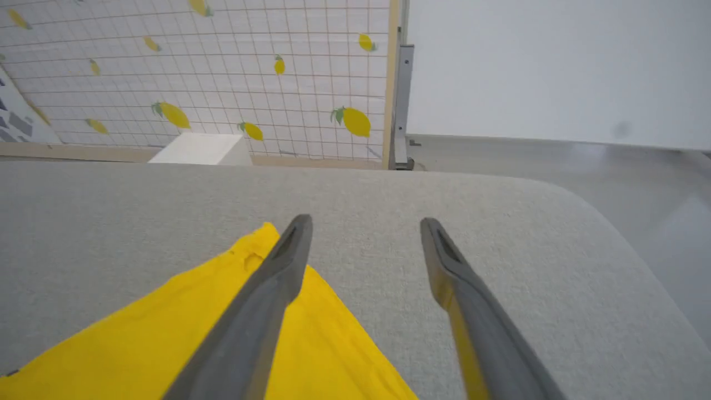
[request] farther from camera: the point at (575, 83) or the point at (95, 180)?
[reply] the point at (575, 83)
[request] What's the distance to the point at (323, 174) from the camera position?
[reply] about 35.9 centimeters
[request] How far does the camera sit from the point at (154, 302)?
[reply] about 20.8 centimeters
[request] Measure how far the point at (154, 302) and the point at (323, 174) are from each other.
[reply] about 22.0 centimeters
